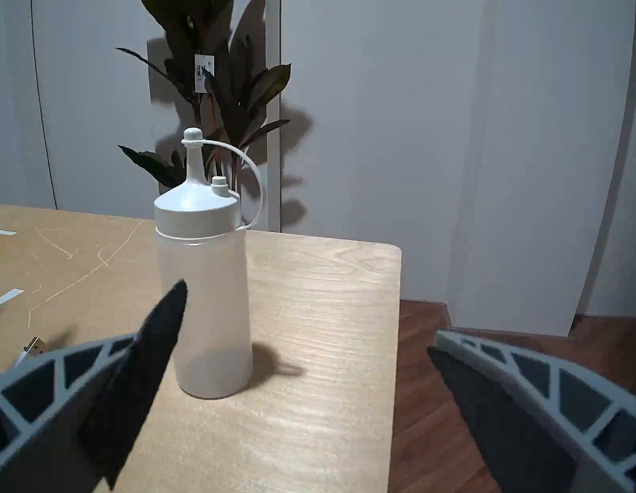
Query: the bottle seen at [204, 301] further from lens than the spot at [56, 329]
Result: nope
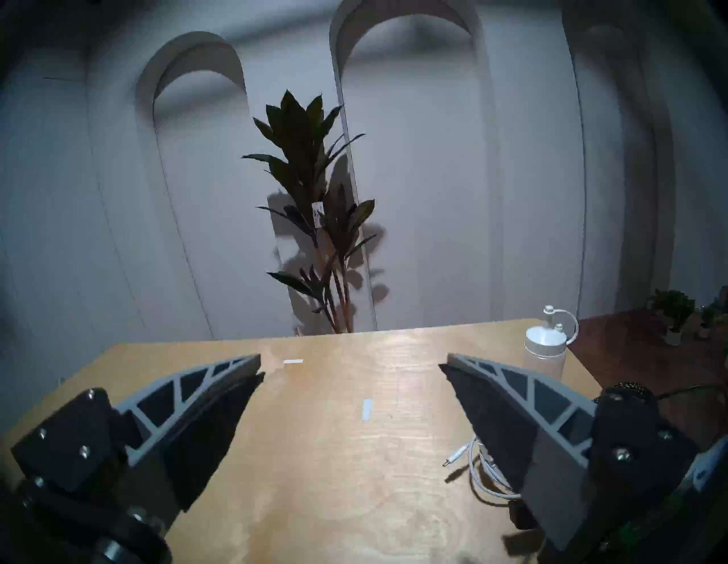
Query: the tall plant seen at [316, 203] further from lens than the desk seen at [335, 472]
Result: yep
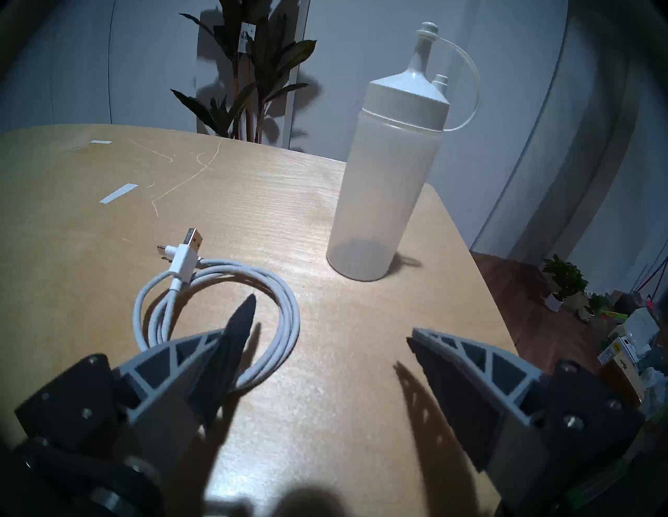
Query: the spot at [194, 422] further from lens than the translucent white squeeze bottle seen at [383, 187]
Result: nope
